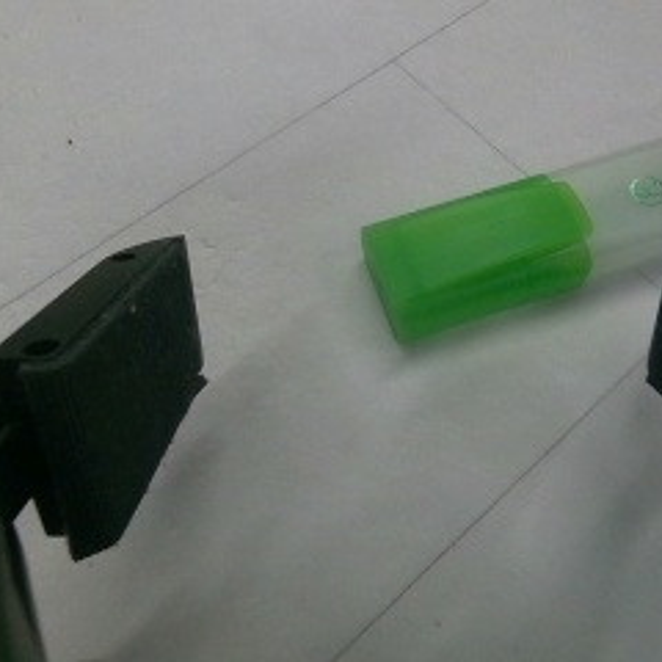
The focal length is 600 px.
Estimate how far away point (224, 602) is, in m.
0.103
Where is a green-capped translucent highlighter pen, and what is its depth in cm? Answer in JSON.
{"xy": [473, 255], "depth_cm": 11.3}
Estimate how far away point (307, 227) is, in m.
0.132
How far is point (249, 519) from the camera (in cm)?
10.8
